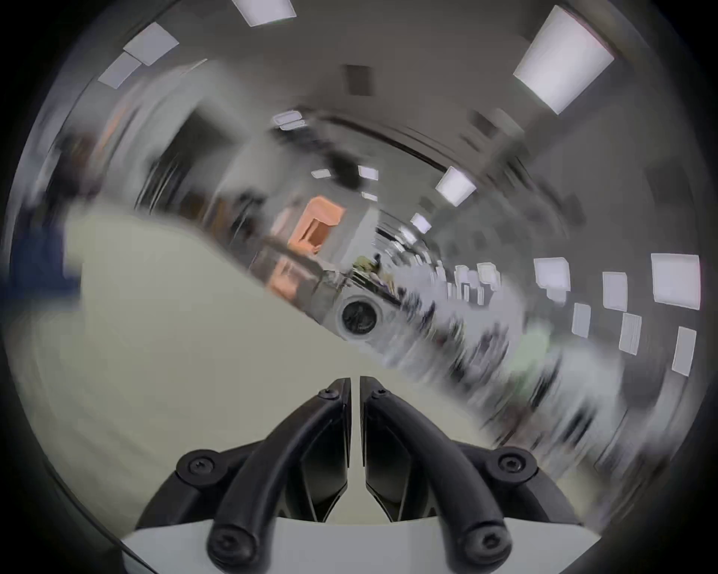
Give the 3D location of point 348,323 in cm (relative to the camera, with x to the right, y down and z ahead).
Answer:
(-11.0, 36.7, 217.3)

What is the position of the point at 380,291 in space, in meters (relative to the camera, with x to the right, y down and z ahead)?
(0.205, 0.040, 2.084)

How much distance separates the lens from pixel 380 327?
6.893 feet

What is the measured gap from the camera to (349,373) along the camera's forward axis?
0.724 meters

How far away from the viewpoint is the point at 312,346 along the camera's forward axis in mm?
747

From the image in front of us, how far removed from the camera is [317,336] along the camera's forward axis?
0.849 metres

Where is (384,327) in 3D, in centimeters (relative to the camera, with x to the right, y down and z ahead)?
(25.7, 40.1, 209.9)

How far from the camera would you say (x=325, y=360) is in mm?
713

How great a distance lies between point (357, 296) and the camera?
2.079 metres

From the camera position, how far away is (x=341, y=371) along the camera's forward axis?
0.707m

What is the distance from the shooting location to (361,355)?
961mm

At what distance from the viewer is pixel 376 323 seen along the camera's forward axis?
2.100 metres

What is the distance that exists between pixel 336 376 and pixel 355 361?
0.676 feet
